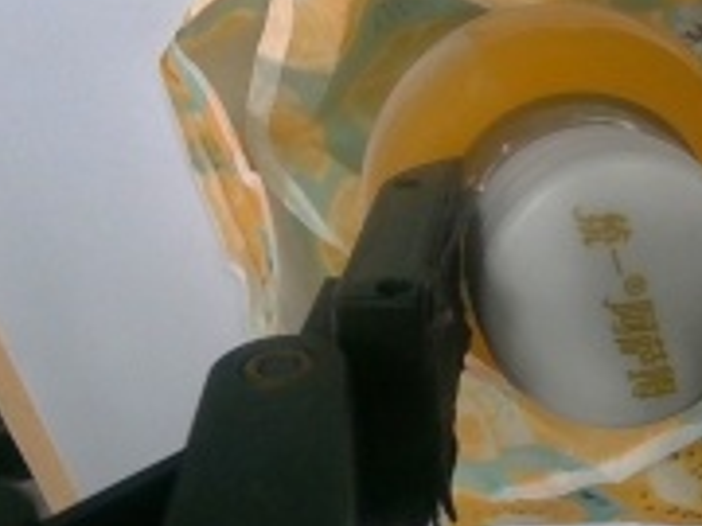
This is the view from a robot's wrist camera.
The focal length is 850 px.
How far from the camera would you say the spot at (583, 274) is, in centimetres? Roughly 8.7cm
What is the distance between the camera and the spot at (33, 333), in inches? Roughly 12.0in
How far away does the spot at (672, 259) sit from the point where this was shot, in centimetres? Roughly 8.5cm
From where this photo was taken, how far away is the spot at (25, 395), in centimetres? Roughly 31.3cm
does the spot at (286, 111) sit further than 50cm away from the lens No
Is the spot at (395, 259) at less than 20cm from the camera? Yes
